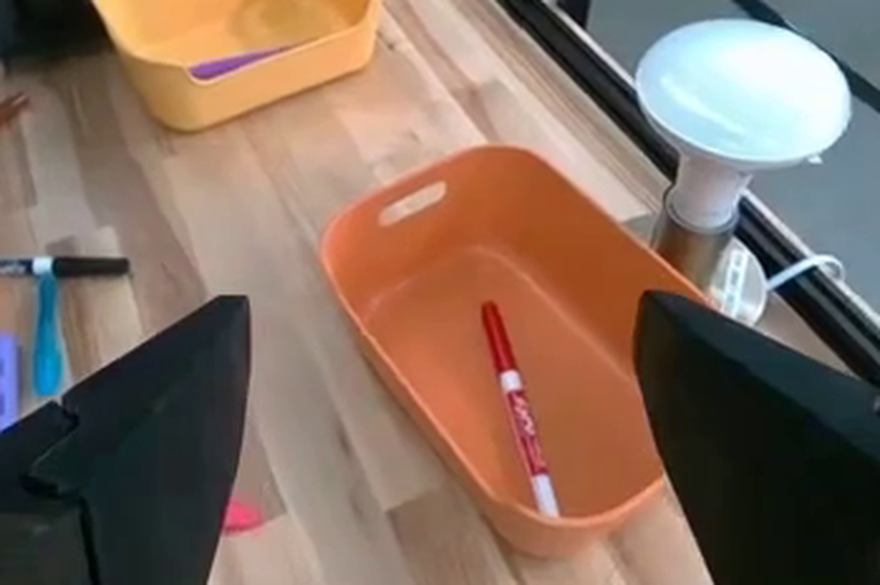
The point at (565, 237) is 46 millimetres above the table.
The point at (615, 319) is 27 millimetres above the table.
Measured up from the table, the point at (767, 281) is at 18 millimetres.
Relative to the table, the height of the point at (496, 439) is 0 millimetres.
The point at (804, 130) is 164 millimetres above the table.
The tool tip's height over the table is 312 millimetres.
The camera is 403 millimetres above the table.
